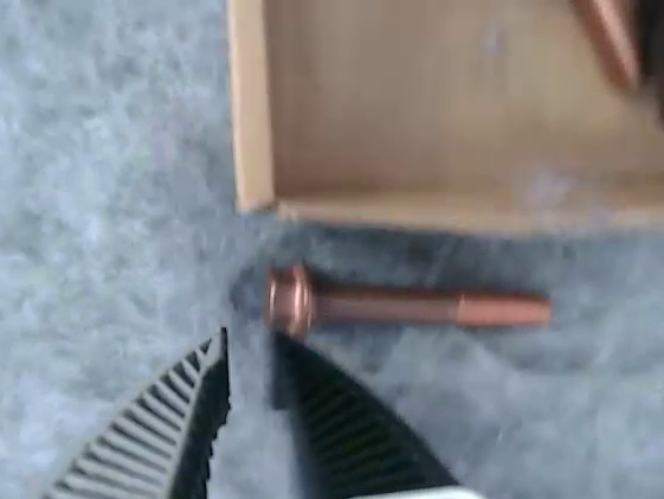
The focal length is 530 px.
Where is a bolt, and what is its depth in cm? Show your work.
Location: (404, 311)
Edges: (268, 302), (549, 302)
Apparent size = 549 - 268 = 281 px
Actual size: about 6.9 cm
Depth = focal length * actual size / apparent size = 530 * 6.9 / 281 = 13.0 cm
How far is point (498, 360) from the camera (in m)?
0.136
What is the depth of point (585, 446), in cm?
14.3
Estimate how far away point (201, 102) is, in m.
0.118
